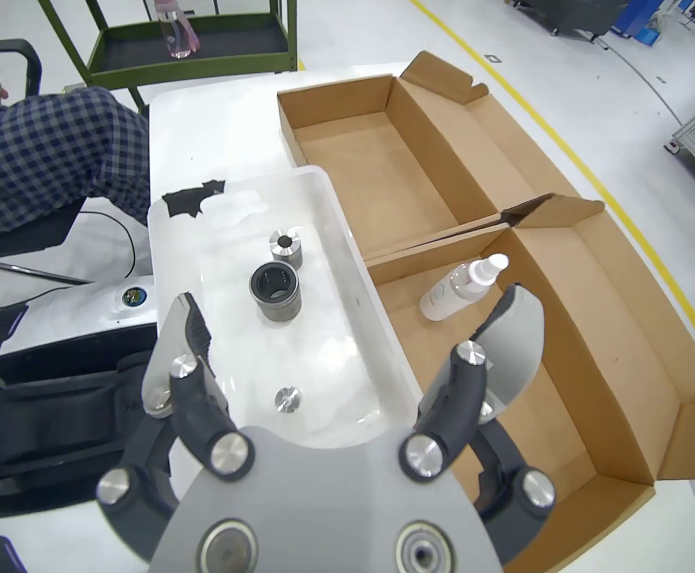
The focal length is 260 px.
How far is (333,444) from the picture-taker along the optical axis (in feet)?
0.897

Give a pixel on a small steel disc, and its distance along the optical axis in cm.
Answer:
[286, 399], 25.3 cm

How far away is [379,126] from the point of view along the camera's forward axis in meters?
0.468

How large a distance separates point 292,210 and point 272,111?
263 mm

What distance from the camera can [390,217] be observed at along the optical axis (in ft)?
1.285

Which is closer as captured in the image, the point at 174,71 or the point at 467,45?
the point at 174,71

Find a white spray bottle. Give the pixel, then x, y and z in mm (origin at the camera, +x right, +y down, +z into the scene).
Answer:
(459, 288), at (117, 11, 251)

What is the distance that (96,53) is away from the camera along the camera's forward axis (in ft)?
2.408

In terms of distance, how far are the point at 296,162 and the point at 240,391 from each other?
0.342 m

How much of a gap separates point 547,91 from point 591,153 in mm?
581

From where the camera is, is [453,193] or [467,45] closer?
[453,193]

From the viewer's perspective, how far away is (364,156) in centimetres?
43.8

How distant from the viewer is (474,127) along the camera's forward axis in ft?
1.560

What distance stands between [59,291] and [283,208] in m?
0.626

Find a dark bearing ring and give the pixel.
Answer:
(275,292)

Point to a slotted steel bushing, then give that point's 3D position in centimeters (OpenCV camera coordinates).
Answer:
(286, 248), at (-6.3, -3.4, 30.9)

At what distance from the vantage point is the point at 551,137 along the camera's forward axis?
1396mm

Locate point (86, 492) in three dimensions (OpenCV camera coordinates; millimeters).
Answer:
(-464, 395, 423)

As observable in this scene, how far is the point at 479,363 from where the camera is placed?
7.9 centimetres

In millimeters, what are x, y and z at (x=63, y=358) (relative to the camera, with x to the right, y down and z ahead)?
(-608, 180, 532)
